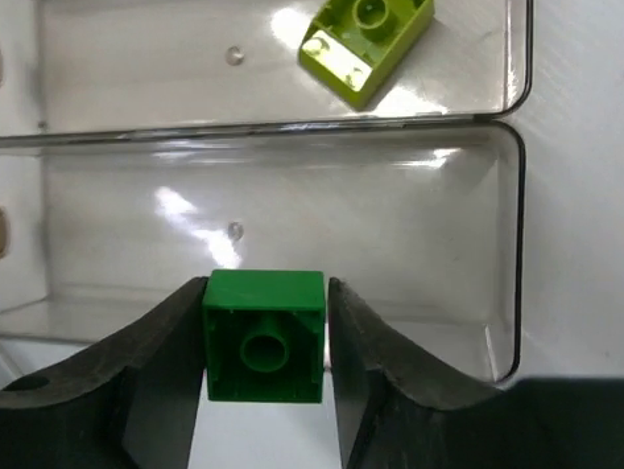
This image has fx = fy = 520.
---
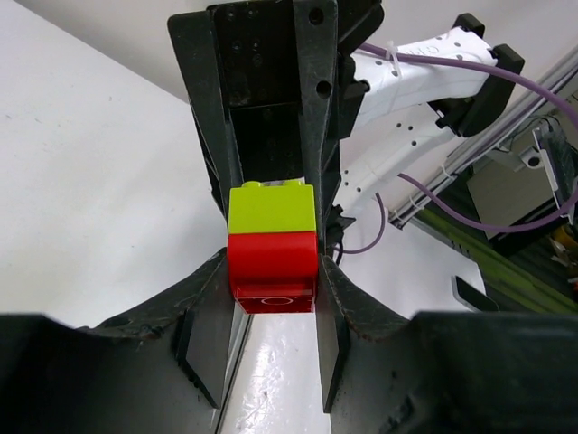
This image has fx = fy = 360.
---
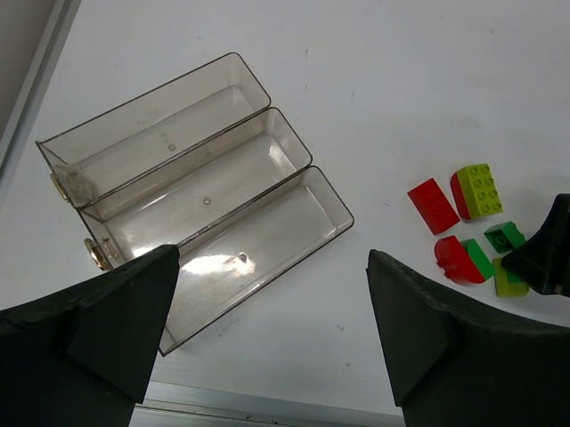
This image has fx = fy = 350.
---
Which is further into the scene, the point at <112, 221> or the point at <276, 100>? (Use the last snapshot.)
The point at <276, 100>

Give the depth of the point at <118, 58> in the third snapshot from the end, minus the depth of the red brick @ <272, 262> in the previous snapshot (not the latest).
12.3 centimetres

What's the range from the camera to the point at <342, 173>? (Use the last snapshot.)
44.1 centimetres

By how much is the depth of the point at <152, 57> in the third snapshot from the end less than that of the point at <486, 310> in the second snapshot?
62.0 centimetres

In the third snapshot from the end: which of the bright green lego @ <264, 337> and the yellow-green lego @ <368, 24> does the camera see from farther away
The yellow-green lego

